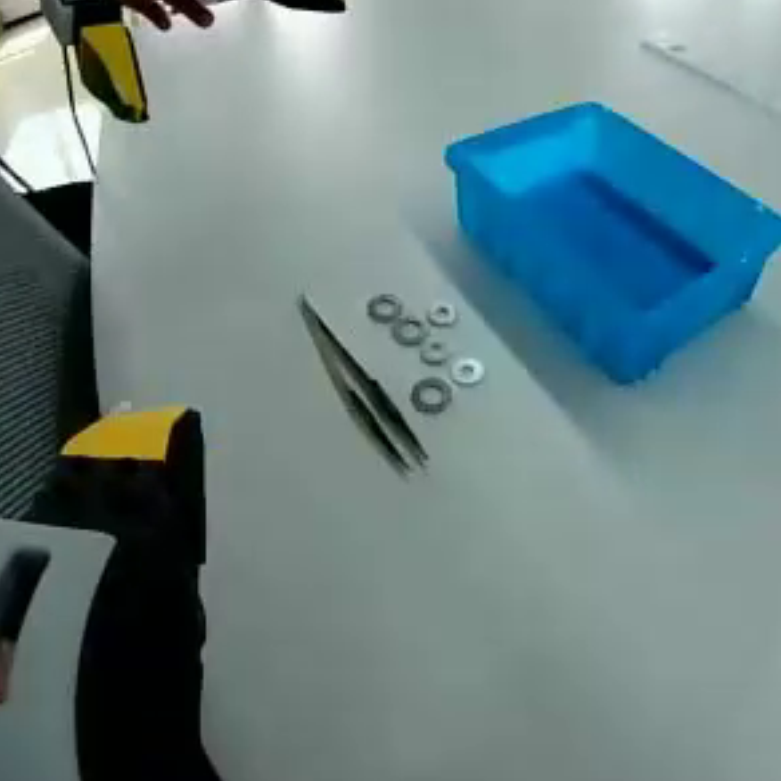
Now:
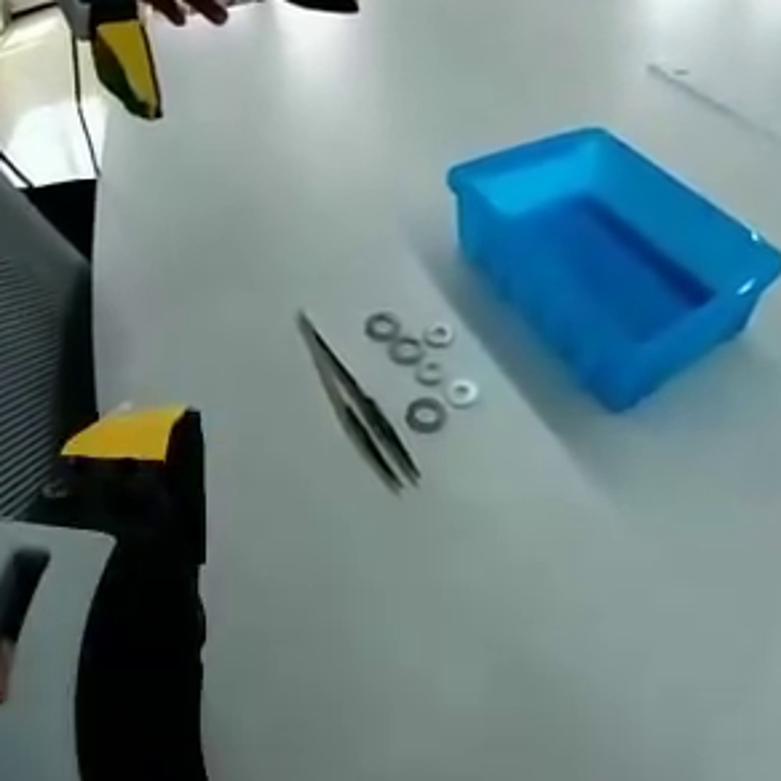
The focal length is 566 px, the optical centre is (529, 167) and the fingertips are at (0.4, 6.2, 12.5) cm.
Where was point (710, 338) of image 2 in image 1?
[716, 308]
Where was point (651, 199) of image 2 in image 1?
[651, 171]
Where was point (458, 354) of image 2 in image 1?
[463, 333]
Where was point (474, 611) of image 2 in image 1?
[485, 595]
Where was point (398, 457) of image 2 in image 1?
[404, 440]
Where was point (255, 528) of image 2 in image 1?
[258, 521]
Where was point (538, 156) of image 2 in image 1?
[536, 132]
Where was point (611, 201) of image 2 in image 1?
[610, 175]
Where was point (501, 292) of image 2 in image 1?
[504, 269]
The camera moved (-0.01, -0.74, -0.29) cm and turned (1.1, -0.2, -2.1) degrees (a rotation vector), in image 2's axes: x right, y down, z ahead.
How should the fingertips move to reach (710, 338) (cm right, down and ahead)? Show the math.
Match in image 1: (716, 308)
Lens distortion: too large to triangulate
Estimated depth ≈ 27.2 cm
Right of the camera ≈ 9.3 cm
Down from the camera ≈ 8.8 cm
Offset = (right, down, depth) − fingertips = (9.3, 8.8, 27.2) − (0.4, 6.2, 12.5) = (8.9, 2.6, 14.7) cm
Would closing now pinch that exact spot? no
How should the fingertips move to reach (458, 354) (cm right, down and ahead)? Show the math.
Match in image 1: (463, 333)
Lens distortion: too large to triangulate
Estimated depth ≈ 28.2 cm
Right of the camera ≈ -3.7 cm
Down from the camera ≈ 9.7 cm
Offset = (right, down, depth) − fingertips = (-3.7, 9.7, 28.2) − (0.4, 6.2, 12.5) = (-4.1, 3.5, 15.7) cm
Would closing now pinch that exact spot? no
